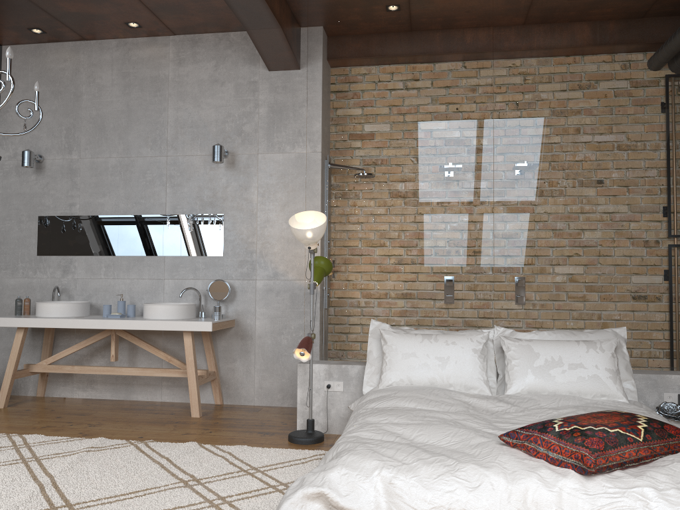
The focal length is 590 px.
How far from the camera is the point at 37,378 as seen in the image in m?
5.51

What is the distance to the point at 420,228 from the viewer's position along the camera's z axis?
4393 mm

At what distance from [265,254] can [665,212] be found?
3157 mm

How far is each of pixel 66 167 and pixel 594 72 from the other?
183 inches

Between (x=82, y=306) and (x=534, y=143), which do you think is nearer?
(x=534, y=143)

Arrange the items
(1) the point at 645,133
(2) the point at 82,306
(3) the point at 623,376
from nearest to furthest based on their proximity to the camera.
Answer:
(3) the point at 623,376 → (1) the point at 645,133 → (2) the point at 82,306

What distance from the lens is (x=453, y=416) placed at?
3.04 metres

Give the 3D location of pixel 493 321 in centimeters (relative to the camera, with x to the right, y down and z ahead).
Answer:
(111, 48, 428)

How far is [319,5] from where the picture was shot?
15.1ft

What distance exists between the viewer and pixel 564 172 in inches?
167

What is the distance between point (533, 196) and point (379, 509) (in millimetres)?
2826

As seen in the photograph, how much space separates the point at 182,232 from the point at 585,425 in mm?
3954

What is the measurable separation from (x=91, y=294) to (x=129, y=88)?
6.40 ft

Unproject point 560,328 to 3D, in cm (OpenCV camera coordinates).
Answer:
(157, 52, 421)

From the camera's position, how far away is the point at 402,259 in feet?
14.4

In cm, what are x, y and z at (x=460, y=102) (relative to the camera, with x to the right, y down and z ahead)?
(90, -114, 439)

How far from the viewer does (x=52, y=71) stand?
5.64 metres

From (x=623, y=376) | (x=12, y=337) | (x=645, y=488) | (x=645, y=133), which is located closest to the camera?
(x=645, y=488)

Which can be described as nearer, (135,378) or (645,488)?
(645,488)

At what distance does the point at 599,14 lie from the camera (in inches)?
168

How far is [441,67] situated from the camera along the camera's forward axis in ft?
14.5

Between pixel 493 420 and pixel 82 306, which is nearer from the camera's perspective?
pixel 493 420

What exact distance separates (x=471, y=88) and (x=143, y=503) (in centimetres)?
347
